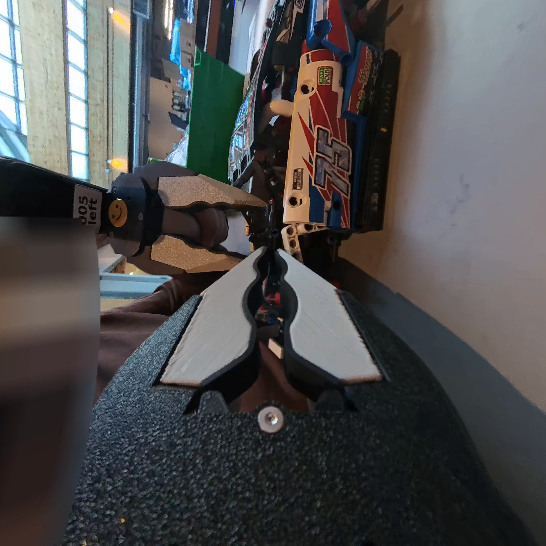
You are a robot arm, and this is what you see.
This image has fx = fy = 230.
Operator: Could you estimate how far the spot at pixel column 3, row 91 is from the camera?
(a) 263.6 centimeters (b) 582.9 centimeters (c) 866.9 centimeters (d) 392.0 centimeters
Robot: d
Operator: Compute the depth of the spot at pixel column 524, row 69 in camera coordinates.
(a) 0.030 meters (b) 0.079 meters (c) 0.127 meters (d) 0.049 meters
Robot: b
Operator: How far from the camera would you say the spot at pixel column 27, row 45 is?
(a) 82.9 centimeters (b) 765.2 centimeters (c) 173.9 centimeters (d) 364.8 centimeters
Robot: d
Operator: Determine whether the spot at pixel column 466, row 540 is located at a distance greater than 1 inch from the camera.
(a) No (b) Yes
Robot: b
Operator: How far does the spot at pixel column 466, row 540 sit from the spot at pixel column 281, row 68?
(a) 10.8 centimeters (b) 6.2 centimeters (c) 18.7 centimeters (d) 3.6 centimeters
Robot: c
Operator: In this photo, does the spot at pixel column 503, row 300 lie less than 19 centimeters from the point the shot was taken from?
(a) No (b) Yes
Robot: b
